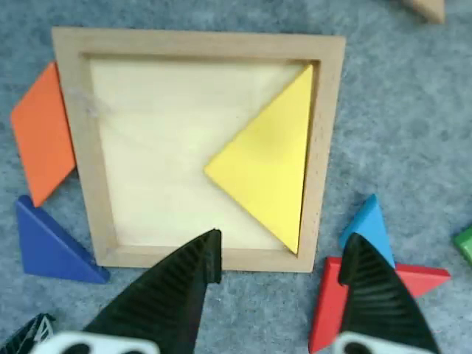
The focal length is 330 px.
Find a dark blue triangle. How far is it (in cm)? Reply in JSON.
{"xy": [48, 246], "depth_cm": 18.2}
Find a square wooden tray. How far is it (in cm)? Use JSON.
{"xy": [200, 44], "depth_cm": 14.0}
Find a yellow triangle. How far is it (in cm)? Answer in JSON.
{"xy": [268, 172], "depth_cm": 16.2}
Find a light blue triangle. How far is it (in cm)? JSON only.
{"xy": [369, 226], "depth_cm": 17.1}
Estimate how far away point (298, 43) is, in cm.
13.9
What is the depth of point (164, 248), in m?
0.186
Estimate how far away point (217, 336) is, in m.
0.217
